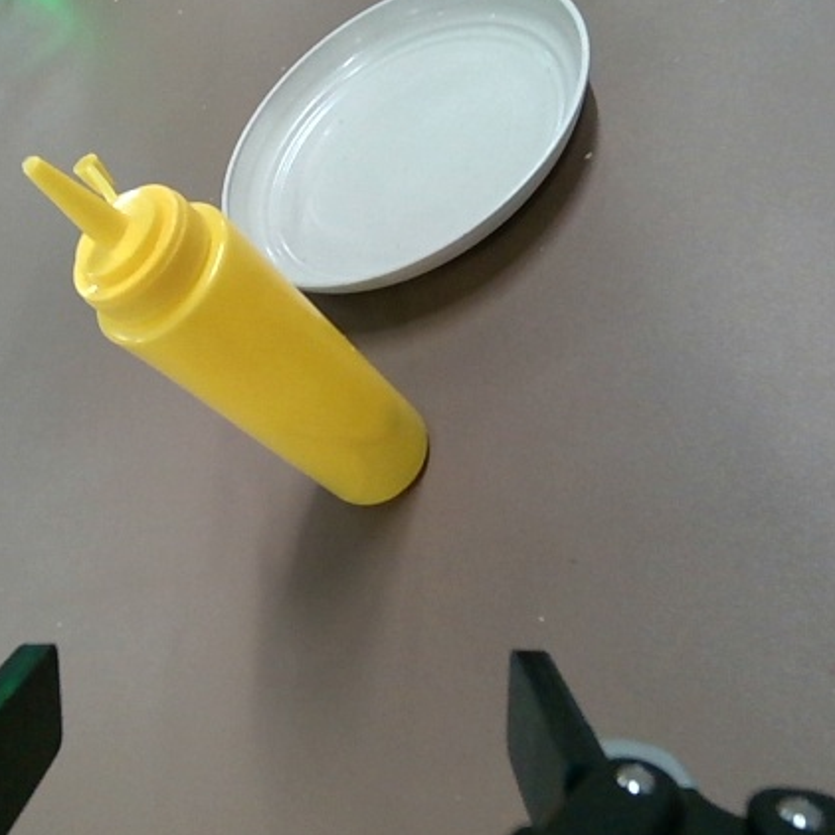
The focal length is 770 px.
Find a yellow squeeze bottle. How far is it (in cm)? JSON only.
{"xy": [185, 293], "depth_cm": 20.5}
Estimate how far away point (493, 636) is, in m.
0.255
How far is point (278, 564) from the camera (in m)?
0.314
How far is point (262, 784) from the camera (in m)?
0.270
